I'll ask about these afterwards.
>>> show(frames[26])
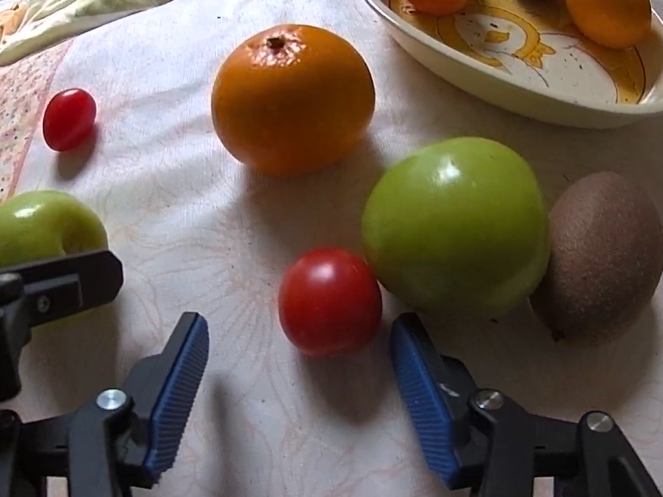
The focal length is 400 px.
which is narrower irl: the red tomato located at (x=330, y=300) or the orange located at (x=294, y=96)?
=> The red tomato
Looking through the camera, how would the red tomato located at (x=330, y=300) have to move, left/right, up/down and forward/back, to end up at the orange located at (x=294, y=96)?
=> Left 1.0 cm, then up 6.1 cm, then forward 1.4 cm
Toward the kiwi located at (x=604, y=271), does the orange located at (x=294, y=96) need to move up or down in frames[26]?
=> Down
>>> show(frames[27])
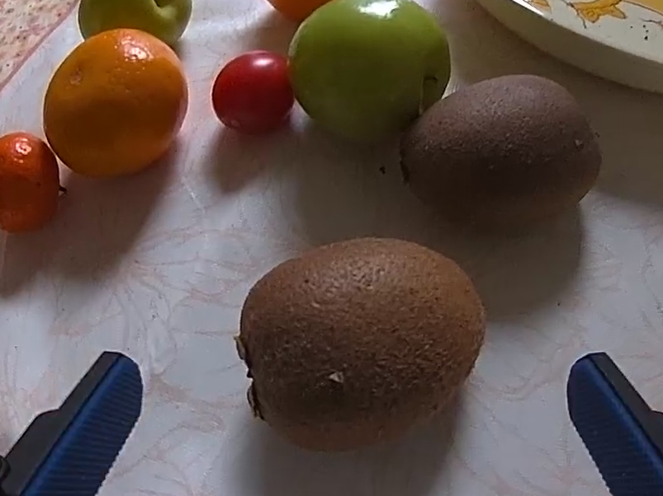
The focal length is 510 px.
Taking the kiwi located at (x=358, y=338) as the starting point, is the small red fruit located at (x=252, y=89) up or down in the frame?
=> Up
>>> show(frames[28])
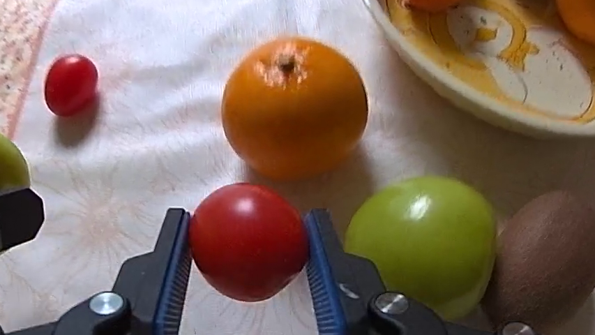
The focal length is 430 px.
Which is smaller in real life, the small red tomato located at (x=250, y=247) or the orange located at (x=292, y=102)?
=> The small red tomato
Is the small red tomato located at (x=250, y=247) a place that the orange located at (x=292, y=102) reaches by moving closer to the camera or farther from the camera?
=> Closer
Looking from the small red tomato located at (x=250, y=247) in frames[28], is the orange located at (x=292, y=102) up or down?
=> Up
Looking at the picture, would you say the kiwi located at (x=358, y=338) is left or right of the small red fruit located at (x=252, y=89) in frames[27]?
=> Right
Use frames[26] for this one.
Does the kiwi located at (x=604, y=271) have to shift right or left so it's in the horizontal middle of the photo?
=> Left
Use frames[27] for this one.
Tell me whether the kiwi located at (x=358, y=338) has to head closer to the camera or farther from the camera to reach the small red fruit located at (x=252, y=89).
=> Farther
